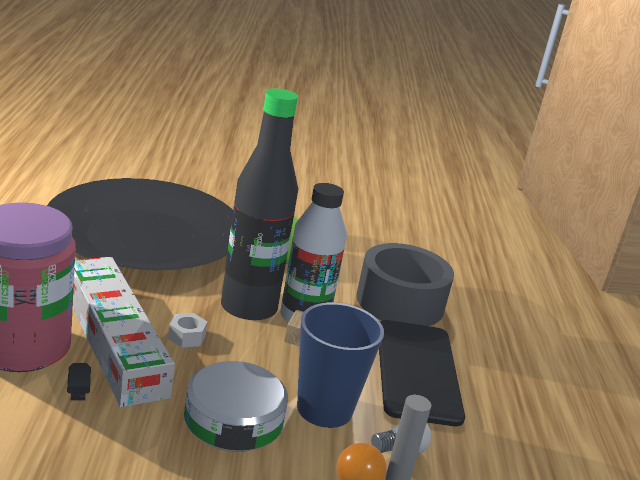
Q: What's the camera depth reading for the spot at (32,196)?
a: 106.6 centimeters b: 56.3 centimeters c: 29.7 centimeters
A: a
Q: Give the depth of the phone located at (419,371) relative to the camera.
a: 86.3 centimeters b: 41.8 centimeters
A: a
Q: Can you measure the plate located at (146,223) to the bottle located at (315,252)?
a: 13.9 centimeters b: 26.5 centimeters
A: b
